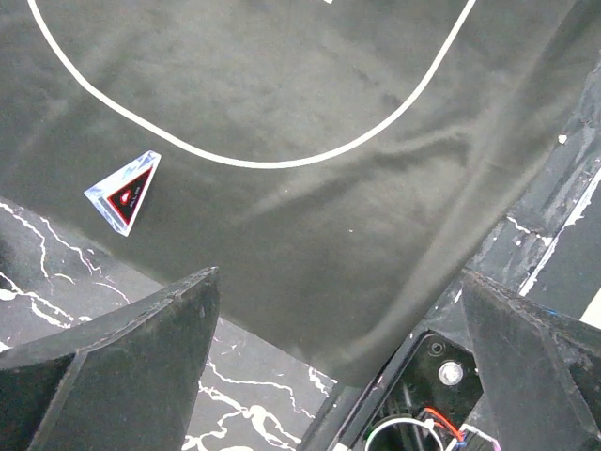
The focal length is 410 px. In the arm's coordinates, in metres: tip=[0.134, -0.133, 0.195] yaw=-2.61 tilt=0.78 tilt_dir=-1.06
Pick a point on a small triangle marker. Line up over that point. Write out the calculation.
Small triangle marker: at (116, 194)
Going straight down, the gripper lands at: (337, 230)
Gap right in the image ≈ -0.156 m
Gap up in the image ≈ 0.029 m
Image right, in the arm's axes = (cos(yaw), sin(yaw)) = (cos(-2.61), sin(-2.61)) = (-0.862, -0.507)
Image up, in the arm's axes = (-sin(yaw), cos(yaw)) = (0.507, -0.862)
Move = gap right × image right + gap up × image up = -0.156 × (-0.862, -0.507) + 0.029 × (0.507, -0.862) = (0.149, 0.054) m
New position = tip + move = (0.134, -0.133) + (0.149, 0.054) = (0.283, -0.079) m
Distance to move = √(0.149² + 0.054²) = 0.158 m
Lined up before the move (within 0.02 m)? 0.158 ≥ 0.02, so no
